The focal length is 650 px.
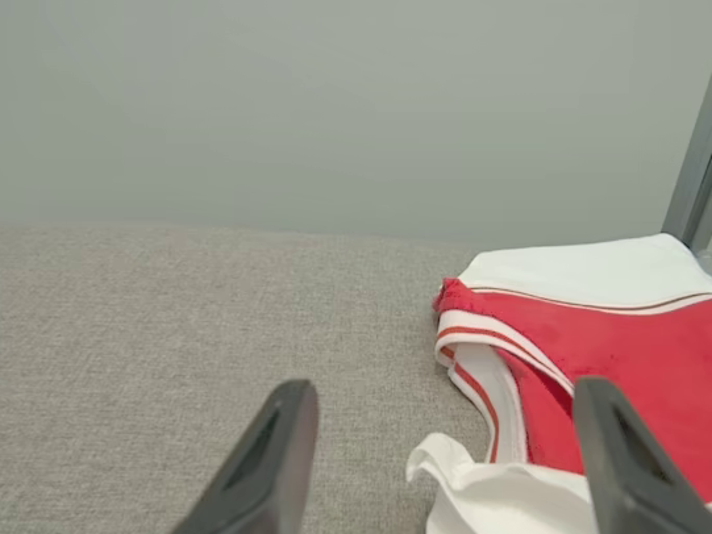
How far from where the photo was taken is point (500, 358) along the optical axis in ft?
0.803

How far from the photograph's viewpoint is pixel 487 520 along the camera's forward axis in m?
0.168

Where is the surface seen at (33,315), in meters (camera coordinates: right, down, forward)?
(-0.148, 0.023, 0.322)

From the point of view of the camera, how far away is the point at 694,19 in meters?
0.605

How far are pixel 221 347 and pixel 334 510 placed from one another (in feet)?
0.357

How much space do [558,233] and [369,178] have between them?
0.221 m

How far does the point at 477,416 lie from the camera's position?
25.0 cm

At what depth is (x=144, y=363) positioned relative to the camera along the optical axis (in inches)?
11.14

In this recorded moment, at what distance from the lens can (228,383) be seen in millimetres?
269

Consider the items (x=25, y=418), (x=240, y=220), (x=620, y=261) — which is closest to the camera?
(x=25, y=418)

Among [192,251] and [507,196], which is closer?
[192,251]

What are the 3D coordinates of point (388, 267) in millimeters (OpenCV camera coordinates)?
(20, 0, 371)

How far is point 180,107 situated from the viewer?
691 mm

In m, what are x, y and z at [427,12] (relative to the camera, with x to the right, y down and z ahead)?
(0.069, -0.238, 0.630)

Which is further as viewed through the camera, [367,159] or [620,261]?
[367,159]

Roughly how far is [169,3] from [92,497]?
1.774ft

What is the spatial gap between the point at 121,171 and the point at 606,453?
2.335 ft

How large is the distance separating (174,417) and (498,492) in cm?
13.4

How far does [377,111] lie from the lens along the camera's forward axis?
2.213ft

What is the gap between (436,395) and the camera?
0.859ft

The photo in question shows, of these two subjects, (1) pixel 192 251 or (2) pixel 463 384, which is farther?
(1) pixel 192 251

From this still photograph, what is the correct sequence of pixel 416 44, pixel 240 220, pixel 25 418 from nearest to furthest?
1. pixel 25 418
2. pixel 416 44
3. pixel 240 220

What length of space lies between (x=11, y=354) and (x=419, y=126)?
1.561 feet
